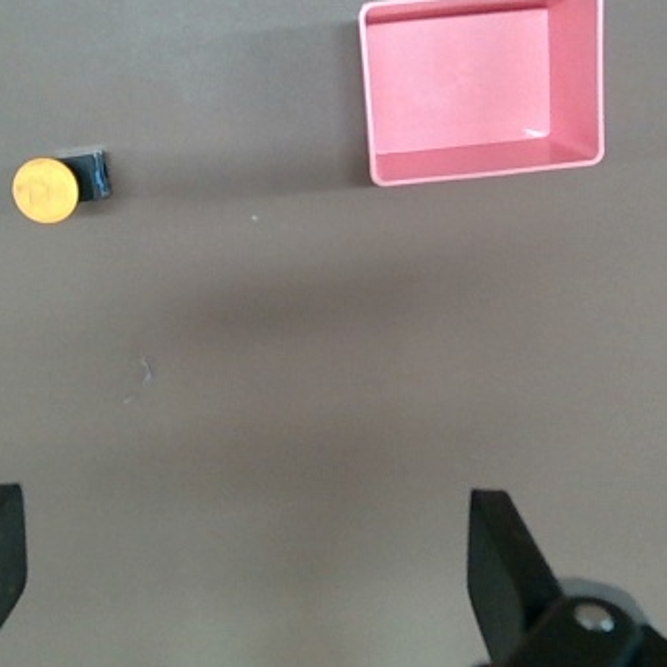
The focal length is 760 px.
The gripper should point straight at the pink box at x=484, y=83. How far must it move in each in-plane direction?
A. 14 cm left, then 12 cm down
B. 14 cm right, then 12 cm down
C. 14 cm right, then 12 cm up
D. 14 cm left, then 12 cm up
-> C
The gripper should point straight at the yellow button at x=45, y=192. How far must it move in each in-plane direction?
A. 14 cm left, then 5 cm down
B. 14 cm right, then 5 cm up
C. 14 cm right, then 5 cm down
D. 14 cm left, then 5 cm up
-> D
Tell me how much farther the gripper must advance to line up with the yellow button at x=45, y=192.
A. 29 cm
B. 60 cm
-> A
